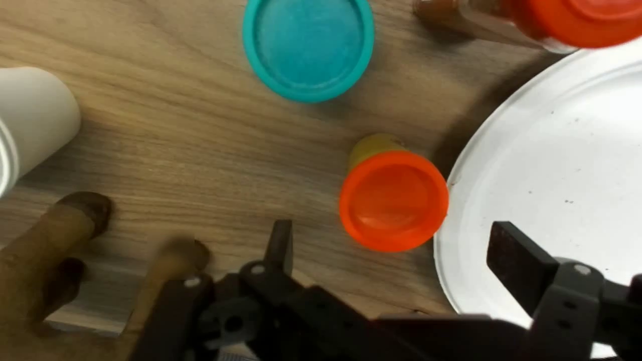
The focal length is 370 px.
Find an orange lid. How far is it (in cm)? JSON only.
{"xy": [393, 200], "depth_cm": 16.8}
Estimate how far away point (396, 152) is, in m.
0.156
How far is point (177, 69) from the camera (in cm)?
19.9
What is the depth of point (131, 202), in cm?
23.5
